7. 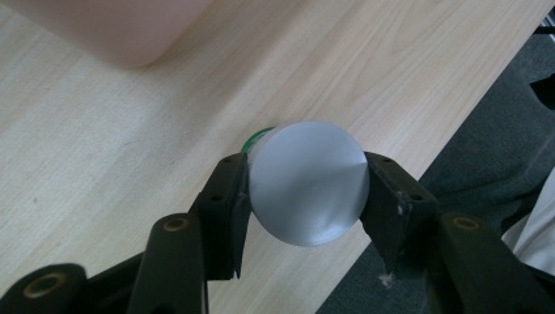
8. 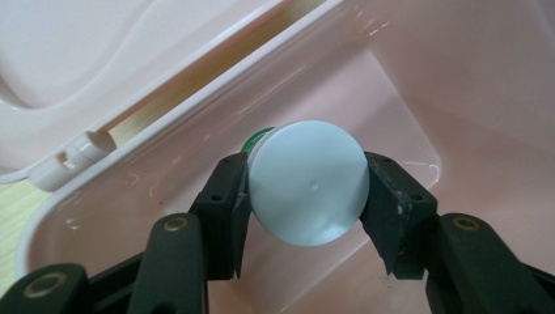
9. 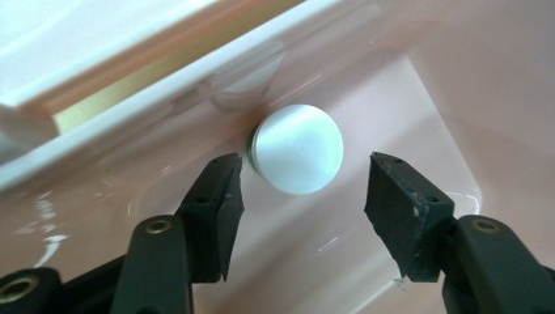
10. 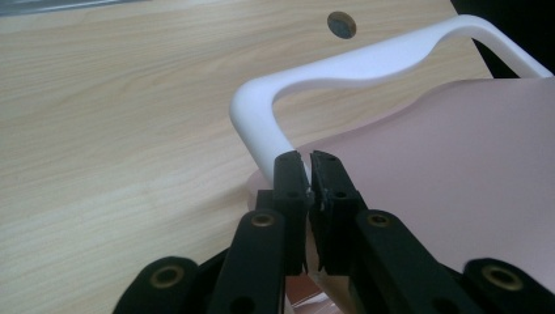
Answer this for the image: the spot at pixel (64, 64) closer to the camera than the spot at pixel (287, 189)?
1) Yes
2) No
2) No
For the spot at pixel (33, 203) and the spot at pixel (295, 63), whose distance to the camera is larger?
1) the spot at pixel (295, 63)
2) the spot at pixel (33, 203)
1) the spot at pixel (295, 63)
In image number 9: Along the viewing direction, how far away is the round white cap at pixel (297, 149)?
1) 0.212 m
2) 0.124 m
2) 0.124 m
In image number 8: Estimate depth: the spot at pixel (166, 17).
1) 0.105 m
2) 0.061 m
1) 0.105 m
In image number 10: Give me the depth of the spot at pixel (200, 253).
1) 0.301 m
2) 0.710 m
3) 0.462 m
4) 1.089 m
1) 0.301 m
